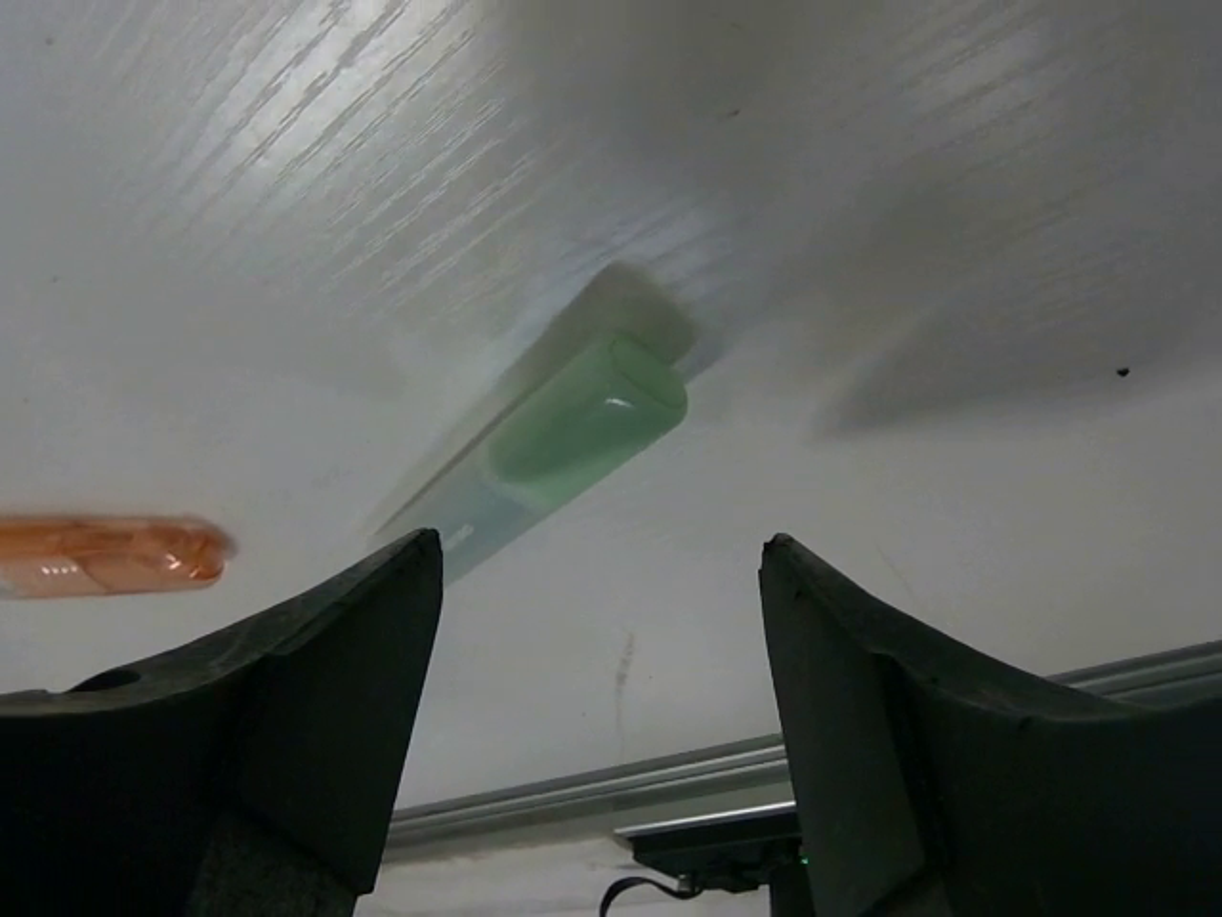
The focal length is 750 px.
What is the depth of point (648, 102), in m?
0.116
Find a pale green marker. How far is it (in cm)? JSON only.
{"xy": [617, 400], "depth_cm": 14.1}
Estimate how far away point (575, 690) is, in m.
0.271
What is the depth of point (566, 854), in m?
0.411
